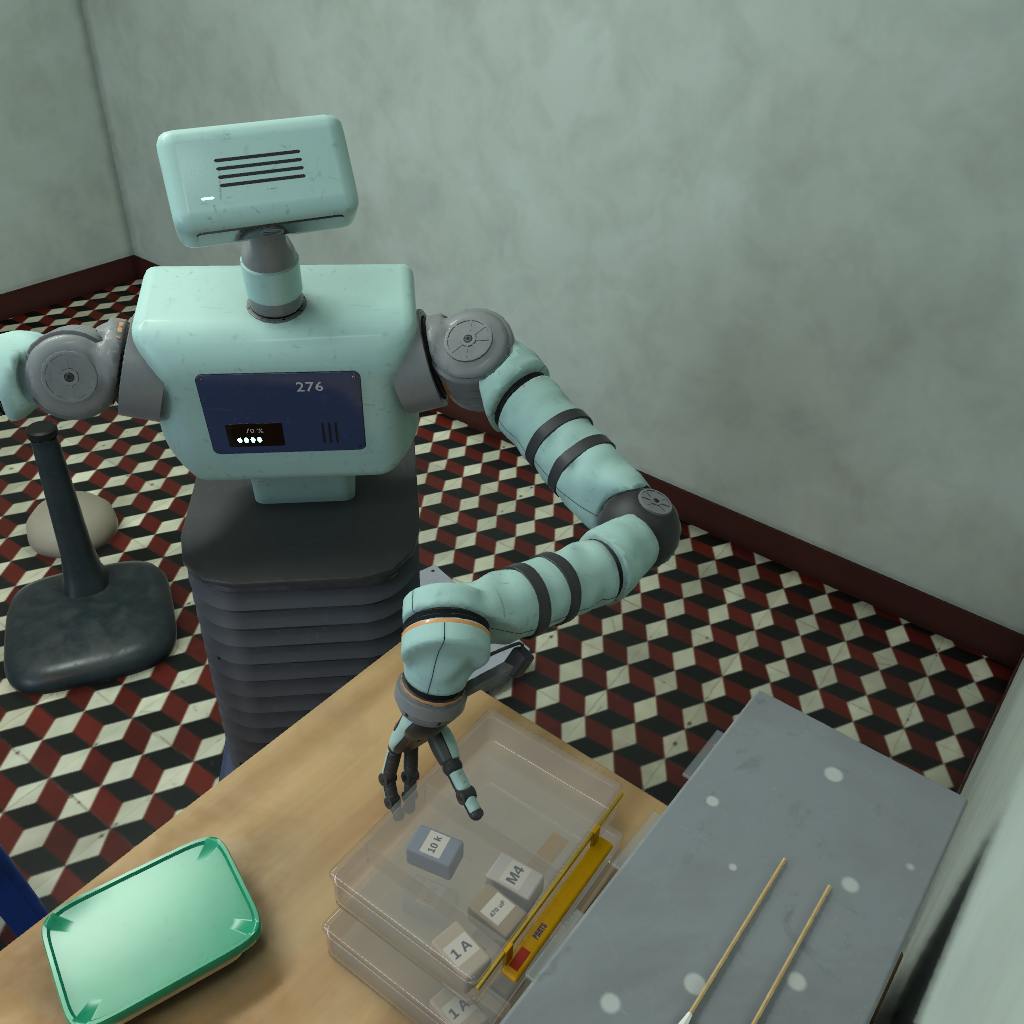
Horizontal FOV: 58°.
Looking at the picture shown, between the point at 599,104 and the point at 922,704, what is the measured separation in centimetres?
163.4

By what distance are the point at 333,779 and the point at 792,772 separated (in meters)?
0.529

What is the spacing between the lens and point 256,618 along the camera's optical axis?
3.986 feet

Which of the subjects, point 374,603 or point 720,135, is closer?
point 374,603

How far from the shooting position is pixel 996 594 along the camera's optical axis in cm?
219.1

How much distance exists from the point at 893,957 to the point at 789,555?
2039 millimetres

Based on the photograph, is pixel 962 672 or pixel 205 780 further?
pixel 962 672

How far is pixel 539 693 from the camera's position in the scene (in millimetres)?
2117

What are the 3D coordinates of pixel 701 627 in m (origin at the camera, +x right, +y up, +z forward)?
(0.479, -0.292, 2.318)

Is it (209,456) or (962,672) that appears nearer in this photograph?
(209,456)

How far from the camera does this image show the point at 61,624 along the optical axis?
2150mm

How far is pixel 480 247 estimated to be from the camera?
2.706m

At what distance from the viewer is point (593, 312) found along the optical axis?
8.387 feet

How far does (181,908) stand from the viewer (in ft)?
2.695

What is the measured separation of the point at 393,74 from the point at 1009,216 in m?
1.683

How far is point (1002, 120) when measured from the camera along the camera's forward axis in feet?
5.751

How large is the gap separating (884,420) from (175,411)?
5.500 feet

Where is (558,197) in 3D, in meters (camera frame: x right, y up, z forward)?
(0.125, 0.842, 2.458)

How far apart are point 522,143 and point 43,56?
206.1 centimetres

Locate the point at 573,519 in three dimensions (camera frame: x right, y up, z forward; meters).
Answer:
(0.179, -0.022, 2.669)

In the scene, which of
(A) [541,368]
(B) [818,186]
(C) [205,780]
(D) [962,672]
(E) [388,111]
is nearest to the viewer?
(A) [541,368]

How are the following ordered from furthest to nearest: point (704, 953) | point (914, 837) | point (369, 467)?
1. point (369, 467)
2. point (914, 837)
3. point (704, 953)

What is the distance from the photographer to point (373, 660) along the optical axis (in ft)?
4.246
